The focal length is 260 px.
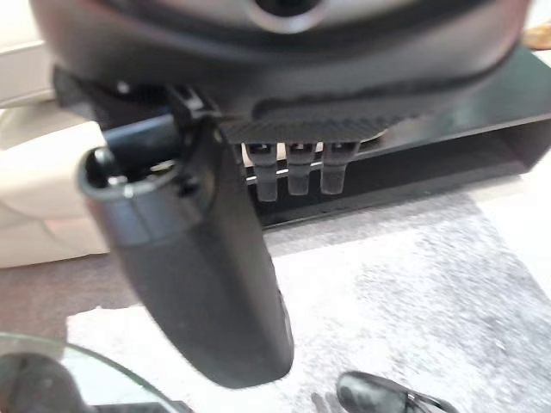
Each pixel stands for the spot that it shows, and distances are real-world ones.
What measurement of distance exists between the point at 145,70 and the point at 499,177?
2.601 ft

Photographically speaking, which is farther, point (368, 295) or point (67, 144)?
point (368, 295)

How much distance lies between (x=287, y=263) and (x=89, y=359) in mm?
407

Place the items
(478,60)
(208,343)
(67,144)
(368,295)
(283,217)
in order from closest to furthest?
1. (478,60)
2. (208,343)
3. (67,144)
4. (368,295)
5. (283,217)

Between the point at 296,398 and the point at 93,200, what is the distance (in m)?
0.516

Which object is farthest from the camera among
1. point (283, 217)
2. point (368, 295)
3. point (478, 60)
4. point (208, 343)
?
point (283, 217)

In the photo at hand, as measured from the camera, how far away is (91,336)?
0.568 metres

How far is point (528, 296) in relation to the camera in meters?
0.473

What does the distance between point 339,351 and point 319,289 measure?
0.118 m

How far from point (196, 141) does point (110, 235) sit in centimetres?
2.9

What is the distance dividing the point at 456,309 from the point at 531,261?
0.187 meters

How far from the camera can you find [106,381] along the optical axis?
0.716ft

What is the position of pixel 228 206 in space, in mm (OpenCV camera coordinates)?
(-12, -2, 66)

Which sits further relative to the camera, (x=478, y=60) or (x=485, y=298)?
(x=485, y=298)

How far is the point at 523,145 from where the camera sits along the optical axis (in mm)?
558

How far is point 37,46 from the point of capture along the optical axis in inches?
13.70

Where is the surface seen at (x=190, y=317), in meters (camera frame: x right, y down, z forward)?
(-0.023, 0.028, 0.072)

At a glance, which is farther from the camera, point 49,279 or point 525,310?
point 49,279

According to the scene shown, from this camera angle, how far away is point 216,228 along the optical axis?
2.46 inches

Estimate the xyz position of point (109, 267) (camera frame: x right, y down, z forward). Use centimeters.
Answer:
(-41.1, 12.9, 65.5)

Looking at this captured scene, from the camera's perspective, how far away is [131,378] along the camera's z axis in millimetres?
215

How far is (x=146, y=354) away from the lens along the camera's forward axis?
1.734 feet

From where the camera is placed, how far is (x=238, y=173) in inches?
2.92
